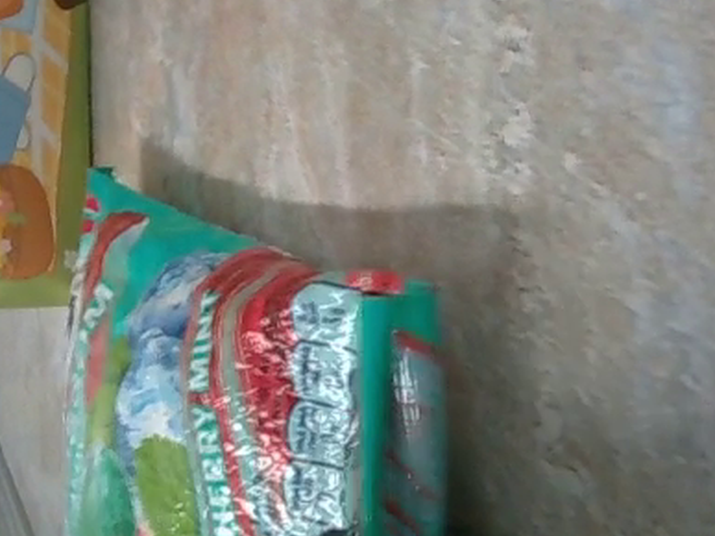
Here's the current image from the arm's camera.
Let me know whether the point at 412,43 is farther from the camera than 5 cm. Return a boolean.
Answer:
True
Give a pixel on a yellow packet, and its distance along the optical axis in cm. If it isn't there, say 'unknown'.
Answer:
unknown
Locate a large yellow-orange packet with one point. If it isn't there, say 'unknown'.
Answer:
unknown
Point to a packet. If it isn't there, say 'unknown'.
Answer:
242,450
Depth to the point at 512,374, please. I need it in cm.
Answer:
8.7
